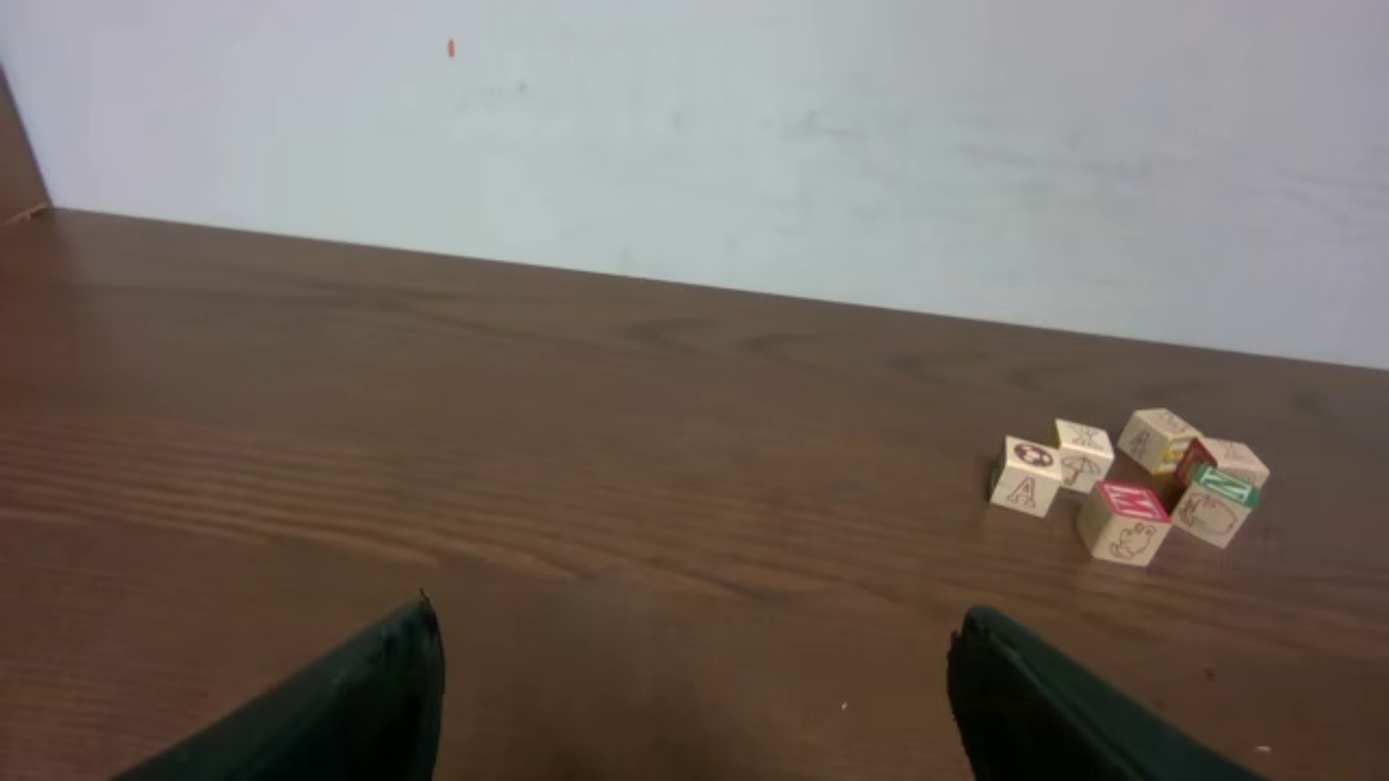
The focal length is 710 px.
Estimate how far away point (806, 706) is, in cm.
27.5
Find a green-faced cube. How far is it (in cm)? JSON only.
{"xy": [1216, 504], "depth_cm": 38.5}
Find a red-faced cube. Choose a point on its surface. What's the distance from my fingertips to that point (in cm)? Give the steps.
Where the fingertips would meet: at (692, 641), depth: about 9.5 cm
Red-faced cube: at (1127, 521), depth: about 35.5 cm
Forward = object depth - fingertip depth = 35.5 - 9.5 = 26.0 cm
Right of the fingertips: about 21.8 cm
Down from the fingertips: about 3.2 cm
Total distance = sqrt(forward^2 + right^2 + down^2) = sqrt(26.0^2 + 21.8^2 + 3.2^2) = 34.1 cm
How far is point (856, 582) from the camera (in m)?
0.335
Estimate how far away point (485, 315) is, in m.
0.525
